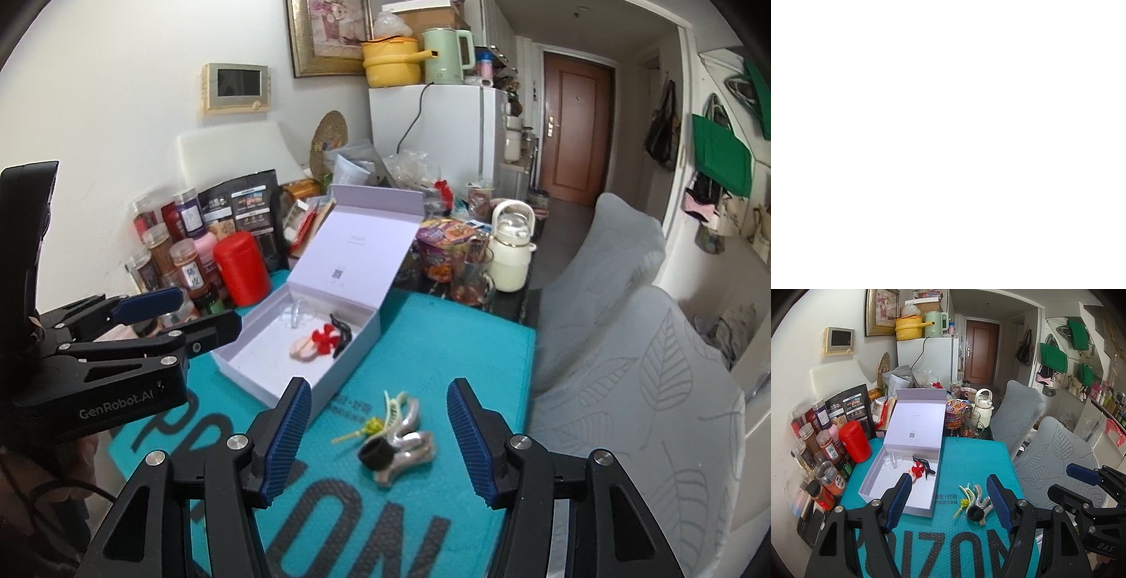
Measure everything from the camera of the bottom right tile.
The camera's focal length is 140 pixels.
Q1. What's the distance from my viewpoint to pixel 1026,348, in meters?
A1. Pixel 1026,348 sits about 1.484 meters away.

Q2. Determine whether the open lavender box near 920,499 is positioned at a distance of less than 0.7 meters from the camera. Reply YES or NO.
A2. YES

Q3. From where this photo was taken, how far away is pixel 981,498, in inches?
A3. It's roughly 13.9 inches from the lens.

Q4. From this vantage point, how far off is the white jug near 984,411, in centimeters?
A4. That's 60.7 centimeters.

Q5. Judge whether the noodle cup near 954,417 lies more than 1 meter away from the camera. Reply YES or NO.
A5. NO

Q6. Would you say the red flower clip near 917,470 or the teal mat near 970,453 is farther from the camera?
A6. The teal mat is the farther one.

